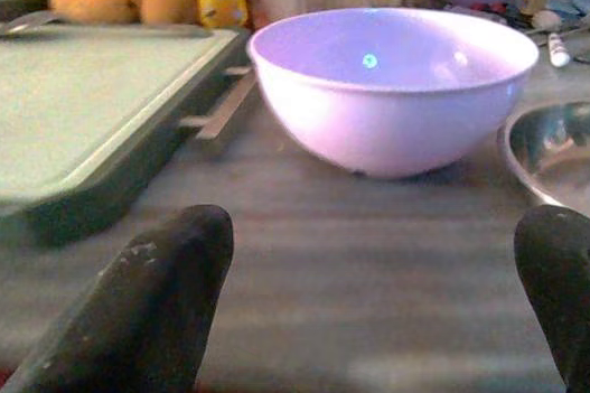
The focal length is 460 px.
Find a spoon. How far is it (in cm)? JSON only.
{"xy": [29, 20], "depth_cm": 37.7}
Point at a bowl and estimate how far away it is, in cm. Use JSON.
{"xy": [385, 92], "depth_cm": 16.7}
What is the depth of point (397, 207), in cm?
21.4
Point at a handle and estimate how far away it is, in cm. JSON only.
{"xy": [589, 56], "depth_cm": 40.5}
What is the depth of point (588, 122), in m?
0.244
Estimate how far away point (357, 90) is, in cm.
16.7
